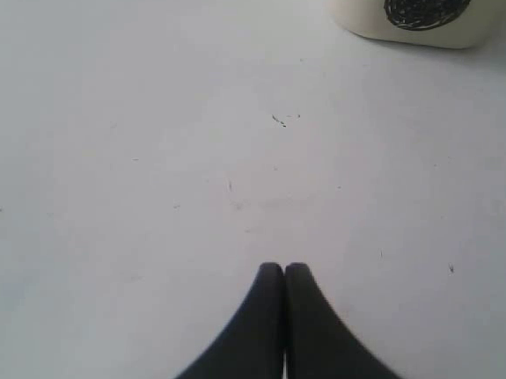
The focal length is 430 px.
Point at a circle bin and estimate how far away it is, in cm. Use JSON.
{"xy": [429, 14], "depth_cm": 36.1}
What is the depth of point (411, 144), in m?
0.319
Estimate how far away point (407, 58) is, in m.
0.384
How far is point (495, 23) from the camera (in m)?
0.381
